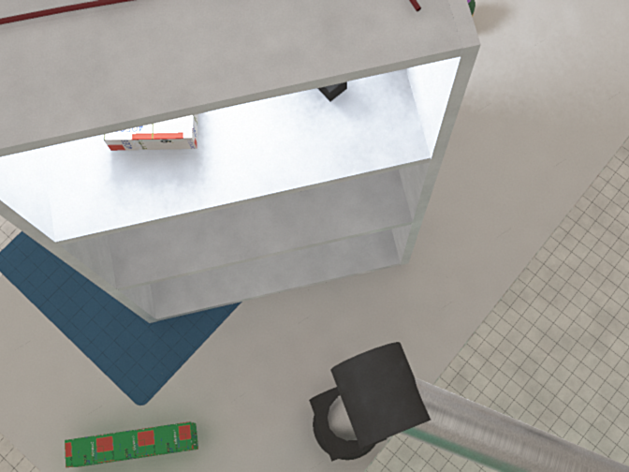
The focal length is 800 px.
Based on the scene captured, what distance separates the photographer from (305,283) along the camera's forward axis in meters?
1.240

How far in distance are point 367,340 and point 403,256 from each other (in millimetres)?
143

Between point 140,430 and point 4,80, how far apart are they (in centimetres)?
67.7

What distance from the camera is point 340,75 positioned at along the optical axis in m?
0.596

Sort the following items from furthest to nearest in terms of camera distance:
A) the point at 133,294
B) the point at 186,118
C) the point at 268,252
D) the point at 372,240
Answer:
the point at 372,240 > the point at 133,294 > the point at 268,252 > the point at 186,118

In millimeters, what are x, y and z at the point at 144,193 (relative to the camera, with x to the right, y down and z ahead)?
(-172, -43, 813)

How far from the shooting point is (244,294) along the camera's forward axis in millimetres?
1238

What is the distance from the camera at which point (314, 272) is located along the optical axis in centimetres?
124.4

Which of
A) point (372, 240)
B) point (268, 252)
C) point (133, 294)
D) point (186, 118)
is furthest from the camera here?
point (372, 240)

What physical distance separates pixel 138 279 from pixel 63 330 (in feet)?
0.971

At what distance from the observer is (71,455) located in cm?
114.6

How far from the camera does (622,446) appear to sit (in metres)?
1.787

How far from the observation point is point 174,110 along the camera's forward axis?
59.2cm

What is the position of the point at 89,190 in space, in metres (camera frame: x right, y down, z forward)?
(-0.228, -0.046, 0.816)

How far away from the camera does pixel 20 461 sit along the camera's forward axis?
71.83 inches

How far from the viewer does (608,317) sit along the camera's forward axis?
1.867 metres

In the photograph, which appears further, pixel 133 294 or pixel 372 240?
pixel 372 240

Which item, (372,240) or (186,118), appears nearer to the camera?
(186,118)

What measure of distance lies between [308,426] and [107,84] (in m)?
0.730

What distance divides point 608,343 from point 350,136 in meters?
1.266

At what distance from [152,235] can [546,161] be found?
0.654 metres

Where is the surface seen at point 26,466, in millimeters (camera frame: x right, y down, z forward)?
(-651, 522, 1821)
